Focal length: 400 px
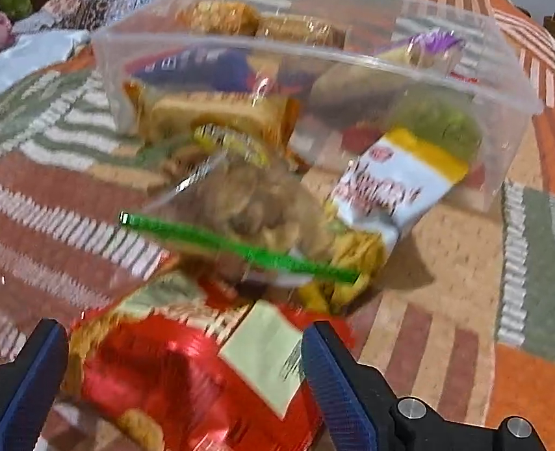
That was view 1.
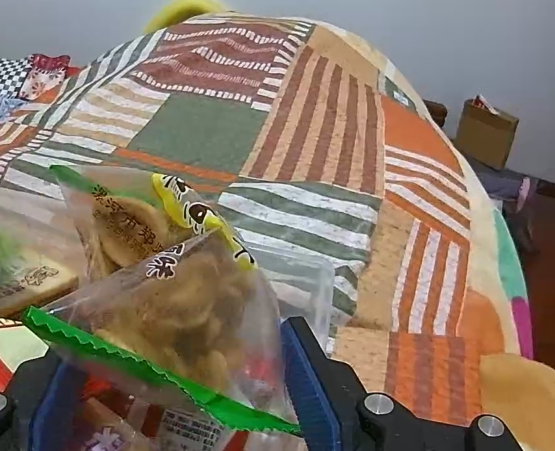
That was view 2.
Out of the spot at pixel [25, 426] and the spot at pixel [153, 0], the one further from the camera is the spot at pixel [153, 0].
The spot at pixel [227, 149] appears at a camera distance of thirty-six centimetres.
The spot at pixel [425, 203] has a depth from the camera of thirty-four centimetres.
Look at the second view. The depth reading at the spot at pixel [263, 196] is thirty-one centimetres.
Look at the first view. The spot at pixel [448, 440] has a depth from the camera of seven centimetres.
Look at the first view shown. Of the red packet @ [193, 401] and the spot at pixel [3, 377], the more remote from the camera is the red packet @ [193, 401].
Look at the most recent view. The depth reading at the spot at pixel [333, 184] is thirty-four centimetres.
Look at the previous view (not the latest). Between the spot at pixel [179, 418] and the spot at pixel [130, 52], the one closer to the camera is the spot at pixel [179, 418].
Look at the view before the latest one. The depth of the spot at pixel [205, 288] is fifteen centimetres.
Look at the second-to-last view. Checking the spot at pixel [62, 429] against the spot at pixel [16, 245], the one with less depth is the spot at pixel [62, 429].
